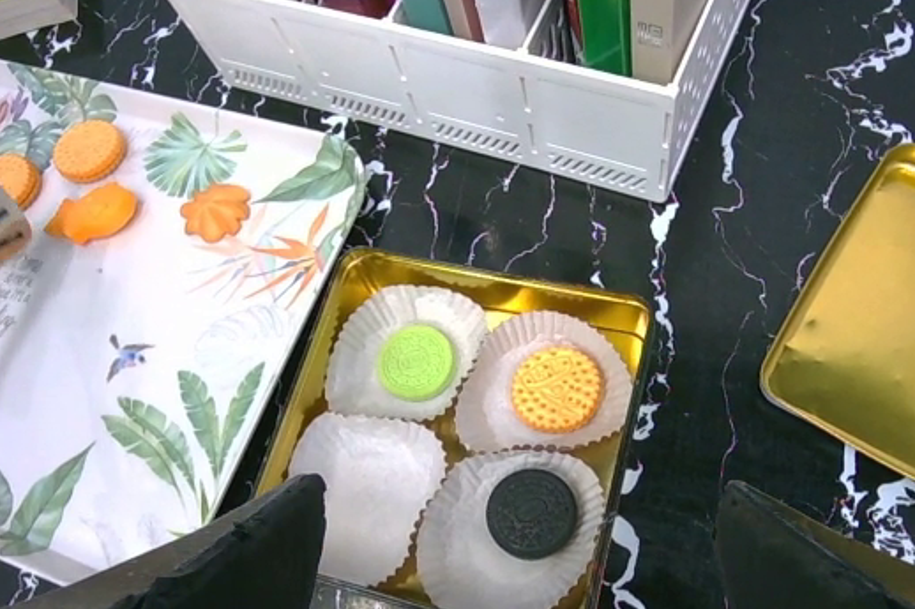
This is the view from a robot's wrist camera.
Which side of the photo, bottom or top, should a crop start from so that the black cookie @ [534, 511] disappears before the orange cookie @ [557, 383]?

Bottom.

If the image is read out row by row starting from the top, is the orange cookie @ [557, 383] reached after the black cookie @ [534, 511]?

No.

